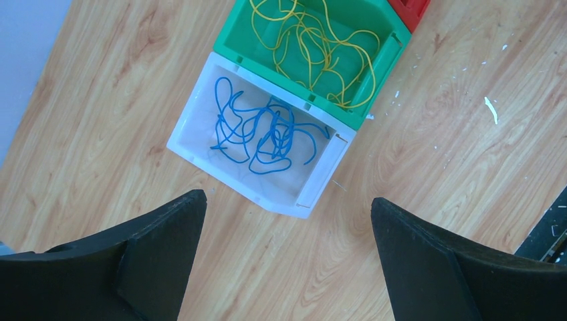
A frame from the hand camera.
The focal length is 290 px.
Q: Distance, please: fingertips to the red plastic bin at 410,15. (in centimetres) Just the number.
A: 26.4
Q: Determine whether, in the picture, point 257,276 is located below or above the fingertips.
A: below
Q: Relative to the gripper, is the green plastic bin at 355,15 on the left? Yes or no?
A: no
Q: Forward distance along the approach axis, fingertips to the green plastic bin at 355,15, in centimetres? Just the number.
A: 24.8
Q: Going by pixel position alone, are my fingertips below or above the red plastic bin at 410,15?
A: below
